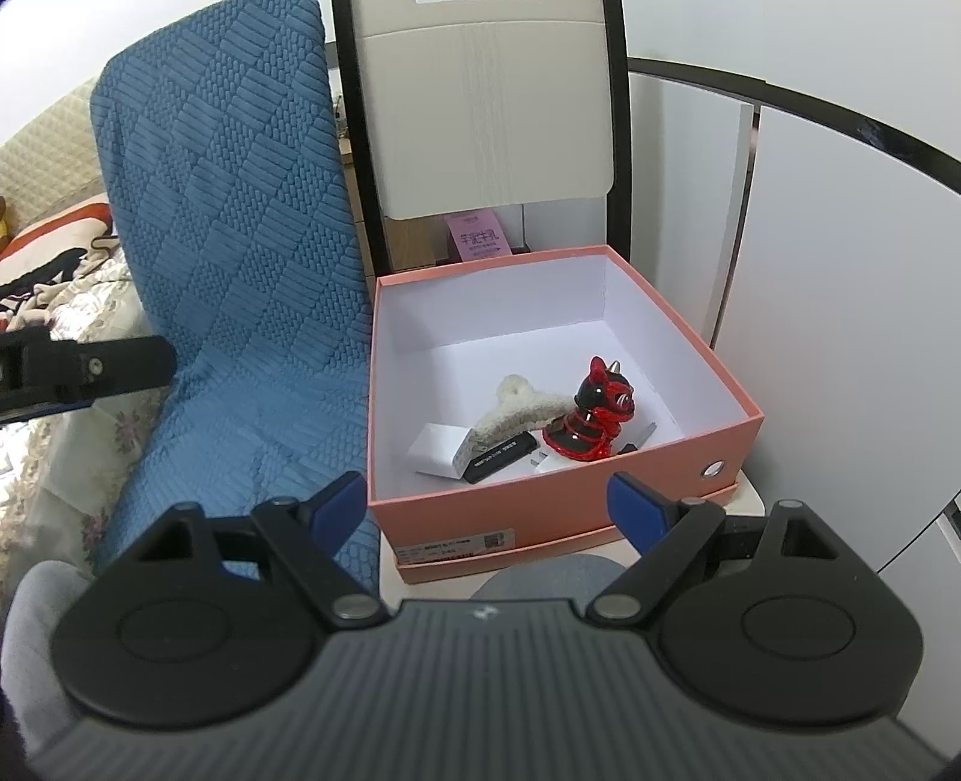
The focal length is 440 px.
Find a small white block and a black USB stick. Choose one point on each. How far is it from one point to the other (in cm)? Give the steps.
Small white block: at (439, 450), depth: about 42.3 cm
Black USB stick: at (499, 460), depth: about 44.0 cm
Difference across the image: about 6.0 cm
Depth difference = 44.0 - 42.3 = 1.7 cm
Total distance = sqrt(difference across the image^2 + depth difference^2) = sqrt(6.0^2 + 1.7^2) = 6.2 cm
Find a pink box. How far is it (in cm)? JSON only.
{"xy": [540, 510], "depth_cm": 31.0}
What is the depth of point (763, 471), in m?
0.451
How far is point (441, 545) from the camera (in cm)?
31.8
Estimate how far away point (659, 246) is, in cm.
60.5
